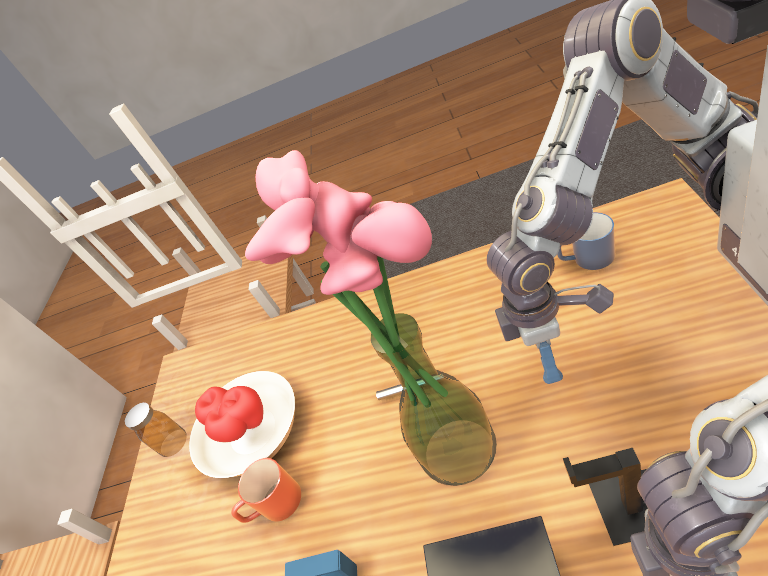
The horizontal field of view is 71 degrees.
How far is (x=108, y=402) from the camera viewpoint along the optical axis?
8.392 ft

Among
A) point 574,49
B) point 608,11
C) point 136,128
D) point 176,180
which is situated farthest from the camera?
point 176,180

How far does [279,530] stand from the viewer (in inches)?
40.58

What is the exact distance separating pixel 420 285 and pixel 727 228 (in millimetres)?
735

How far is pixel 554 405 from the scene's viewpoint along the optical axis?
100.5cm

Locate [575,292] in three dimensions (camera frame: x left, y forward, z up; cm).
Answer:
(-41.7, 116.5, -1.0)

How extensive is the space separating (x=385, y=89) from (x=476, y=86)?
78.5 cm

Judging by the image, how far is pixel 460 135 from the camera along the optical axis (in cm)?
324.3

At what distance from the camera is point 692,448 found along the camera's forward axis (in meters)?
0.379

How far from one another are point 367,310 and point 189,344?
1426 millimetres

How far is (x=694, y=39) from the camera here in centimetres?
305.4

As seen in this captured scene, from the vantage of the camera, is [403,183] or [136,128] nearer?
[136,128]

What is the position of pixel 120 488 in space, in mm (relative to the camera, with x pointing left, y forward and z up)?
(1132, 2295, -861)

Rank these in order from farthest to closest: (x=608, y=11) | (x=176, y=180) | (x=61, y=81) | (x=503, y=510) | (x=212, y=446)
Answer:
1. (x=61, y=81)
2. (x=176, y=180)
3. (x=212, y=446)
4. (x=503, y=510)
5. (x=608, y=11)

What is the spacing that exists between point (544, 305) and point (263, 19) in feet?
15.643

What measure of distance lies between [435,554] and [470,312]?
23.56 inches

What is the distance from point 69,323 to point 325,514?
3014 mm

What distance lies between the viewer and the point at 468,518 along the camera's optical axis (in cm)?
92.1

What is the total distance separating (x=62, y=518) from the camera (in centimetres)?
140.8

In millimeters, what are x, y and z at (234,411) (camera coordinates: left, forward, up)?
(305, 1089, -252)

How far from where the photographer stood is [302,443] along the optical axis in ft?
3.772

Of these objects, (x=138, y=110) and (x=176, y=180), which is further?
(x=138, y=110)
